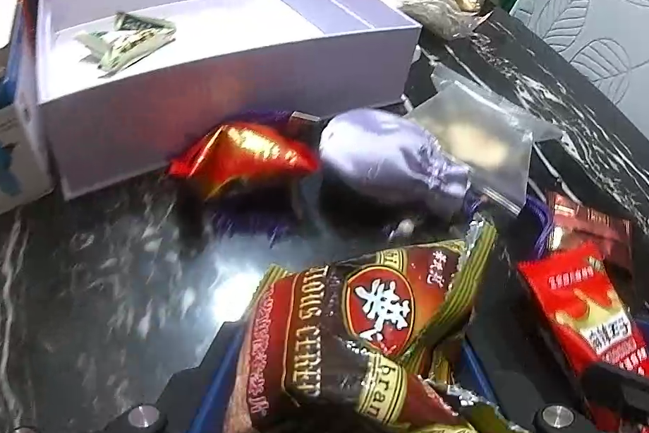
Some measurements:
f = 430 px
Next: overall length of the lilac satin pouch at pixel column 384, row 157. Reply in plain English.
Physically, the lilac satin pouch at pixel column 384, row 157 is about 7.7 centimetres in length.
